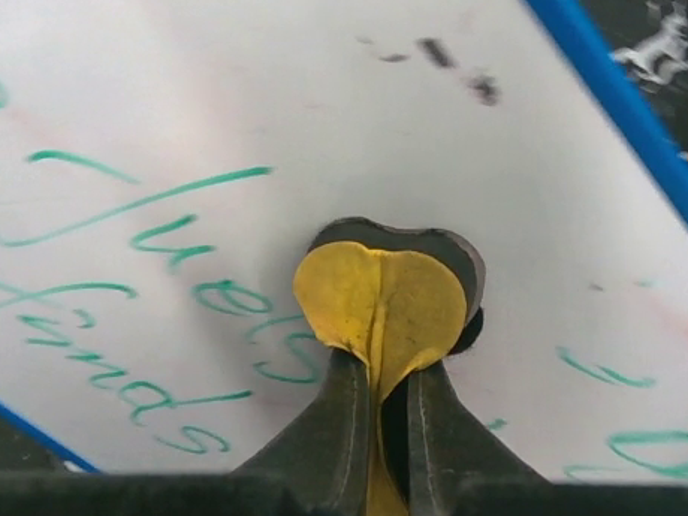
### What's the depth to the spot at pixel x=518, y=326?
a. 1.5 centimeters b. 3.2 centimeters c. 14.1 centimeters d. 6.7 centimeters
c

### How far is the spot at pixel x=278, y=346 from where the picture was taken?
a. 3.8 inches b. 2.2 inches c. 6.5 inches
c

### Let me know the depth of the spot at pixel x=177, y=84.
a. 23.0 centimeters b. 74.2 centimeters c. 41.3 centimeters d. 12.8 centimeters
d

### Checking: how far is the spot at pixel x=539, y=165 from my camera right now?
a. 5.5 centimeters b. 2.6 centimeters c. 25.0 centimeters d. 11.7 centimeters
d

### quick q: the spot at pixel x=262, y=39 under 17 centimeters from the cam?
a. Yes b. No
a

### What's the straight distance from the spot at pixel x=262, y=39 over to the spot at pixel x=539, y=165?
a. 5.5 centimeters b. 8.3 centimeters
a

